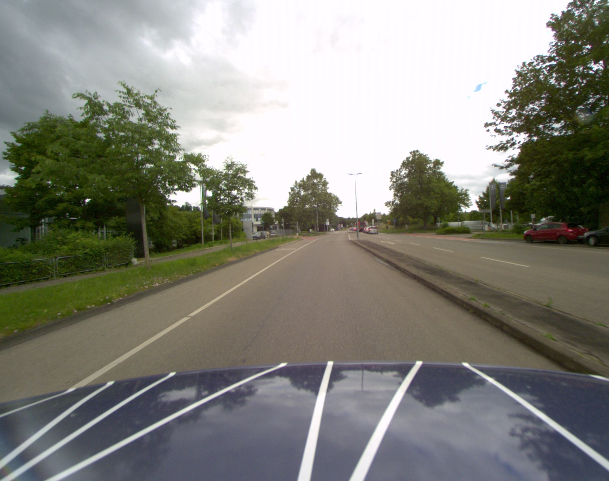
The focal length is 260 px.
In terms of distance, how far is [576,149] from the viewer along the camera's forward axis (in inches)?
538

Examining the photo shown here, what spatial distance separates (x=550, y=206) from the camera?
2492 centimetres

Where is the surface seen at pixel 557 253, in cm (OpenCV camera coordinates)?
(1337, 70, 1255)

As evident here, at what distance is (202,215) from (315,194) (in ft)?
133

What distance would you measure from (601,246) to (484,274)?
11.5 metres

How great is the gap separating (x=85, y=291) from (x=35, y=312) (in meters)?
2.39

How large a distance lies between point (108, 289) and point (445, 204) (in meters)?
56.0

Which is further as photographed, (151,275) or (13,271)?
(13,271)

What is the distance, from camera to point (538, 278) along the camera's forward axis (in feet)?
23.8

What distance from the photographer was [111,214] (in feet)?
70.3

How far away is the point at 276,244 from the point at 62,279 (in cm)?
1496

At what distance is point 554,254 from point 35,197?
104ft

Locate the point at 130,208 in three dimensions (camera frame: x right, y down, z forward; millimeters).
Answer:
(-11446, -2200, 18840)

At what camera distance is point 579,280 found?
682 centimetres

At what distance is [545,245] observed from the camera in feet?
56.5

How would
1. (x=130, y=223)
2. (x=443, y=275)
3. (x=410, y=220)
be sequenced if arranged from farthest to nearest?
1. (x=410, y=220)
2. (x=130, y=223)
3. (x=443, y=275)

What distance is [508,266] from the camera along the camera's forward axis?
9.58m

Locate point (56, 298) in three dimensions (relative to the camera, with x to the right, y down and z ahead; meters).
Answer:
(-6.08, 1.42, 7.30)

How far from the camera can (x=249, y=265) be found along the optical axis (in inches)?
516

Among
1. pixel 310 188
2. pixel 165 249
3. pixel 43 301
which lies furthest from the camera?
pixel 310 188

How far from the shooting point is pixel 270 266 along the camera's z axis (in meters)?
12.4

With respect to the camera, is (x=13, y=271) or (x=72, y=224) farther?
(x=72, y=224)

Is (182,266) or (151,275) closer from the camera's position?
(151,275)
